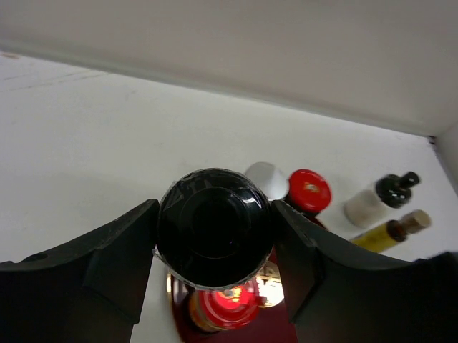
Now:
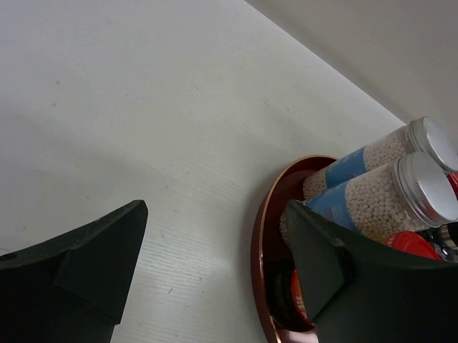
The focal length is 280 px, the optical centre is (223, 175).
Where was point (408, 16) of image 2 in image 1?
[294, 48]
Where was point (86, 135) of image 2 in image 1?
[45, 240]
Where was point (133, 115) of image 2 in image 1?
[75, 215]
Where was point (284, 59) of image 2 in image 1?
[201, 118]
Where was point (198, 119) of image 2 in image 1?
[124, 200]
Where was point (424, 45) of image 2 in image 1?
[321, 61]
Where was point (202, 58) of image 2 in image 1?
[126, 151]
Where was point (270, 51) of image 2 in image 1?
[187, 117]
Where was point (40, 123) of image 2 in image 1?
[16, 243]
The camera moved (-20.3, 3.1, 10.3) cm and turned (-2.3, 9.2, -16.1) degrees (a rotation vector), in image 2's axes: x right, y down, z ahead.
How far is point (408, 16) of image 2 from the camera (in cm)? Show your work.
In image 1: (294, 48)
Lens distortion: small
With the camera's turn undone = (294, 48) rotated by (2.3, -9.2, 16.1) degrees = (282, 58)
Shift in x = 282 - 408 = -126 px
Pixels from centre = 282 - 223 = 59 px
Depth = (focal length × move right - pixels from centre × move ahead) / shift = (280 × (-20.3) - 59 × 10.3) / (-126) = (-5684 - 607.7) / (-126) = -6291.7 / (-126) = 49.9 cm
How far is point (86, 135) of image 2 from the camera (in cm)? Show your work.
In image 1: (45, 240)
Lens distortion: small
With the camera's turn undone = (45, 240) rotated by (2.3, -9.2, 16.1) degrees = (-36, 171)
Shift in x = -36 - 86 = -122 px
Pixels from centre = -36 - 223 = -259 px
Depth = (focal length × move right - pixels from centre × move ahead) / shift = (280 × (-20.3) - (-259) × 10.3) / (-122) = (-5684 - (-2667.7)) / (-122) = -3016.3 / (-122) = 24.7 cm
